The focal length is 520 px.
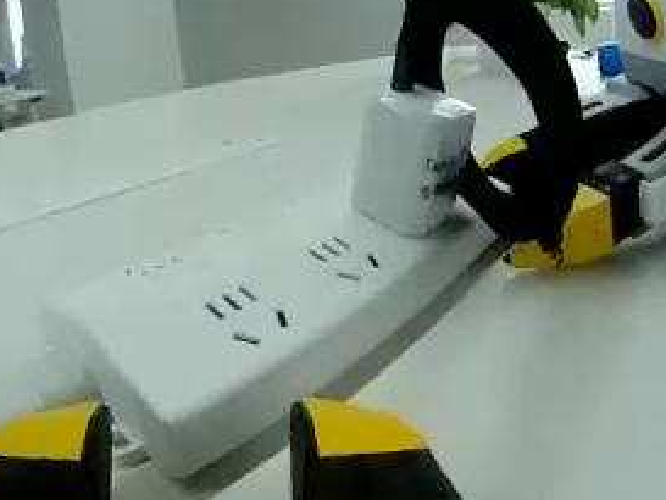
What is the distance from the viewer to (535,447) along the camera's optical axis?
0.414ft

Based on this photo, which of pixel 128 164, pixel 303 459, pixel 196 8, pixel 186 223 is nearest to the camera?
pixel 303 459

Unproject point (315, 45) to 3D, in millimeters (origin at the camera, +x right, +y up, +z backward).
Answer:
(-66, 1208, -2922)

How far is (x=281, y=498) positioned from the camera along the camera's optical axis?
0.117m

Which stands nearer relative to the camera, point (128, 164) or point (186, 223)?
point (186, 223)

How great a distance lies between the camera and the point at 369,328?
161 mm

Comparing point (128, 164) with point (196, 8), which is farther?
point (196, 8)

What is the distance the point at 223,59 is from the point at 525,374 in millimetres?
3683

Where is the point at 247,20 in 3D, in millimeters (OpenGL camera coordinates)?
(-526, 1529, -3190)

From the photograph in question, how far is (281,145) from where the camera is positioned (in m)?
0.454

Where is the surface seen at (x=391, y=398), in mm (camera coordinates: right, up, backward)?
(19, -44, -149)

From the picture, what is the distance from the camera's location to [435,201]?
0.188 meters

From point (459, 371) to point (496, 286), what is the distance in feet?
0.192

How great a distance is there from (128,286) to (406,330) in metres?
0.095

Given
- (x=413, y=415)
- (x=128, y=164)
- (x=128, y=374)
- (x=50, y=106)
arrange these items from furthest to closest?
(x=50, y=106) → (x=128, y=164) → (x=413, y=415) → (x=128, y=374)

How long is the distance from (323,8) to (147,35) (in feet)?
3.430

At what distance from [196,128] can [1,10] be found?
4.983 meters

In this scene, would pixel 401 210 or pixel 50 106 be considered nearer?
pixel 401 210

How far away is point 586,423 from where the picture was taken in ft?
0.432

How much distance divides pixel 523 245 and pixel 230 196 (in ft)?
0.640

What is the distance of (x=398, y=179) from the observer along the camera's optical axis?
0.186 meters

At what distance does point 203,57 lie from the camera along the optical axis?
3.602 meters

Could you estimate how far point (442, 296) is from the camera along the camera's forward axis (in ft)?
0.658
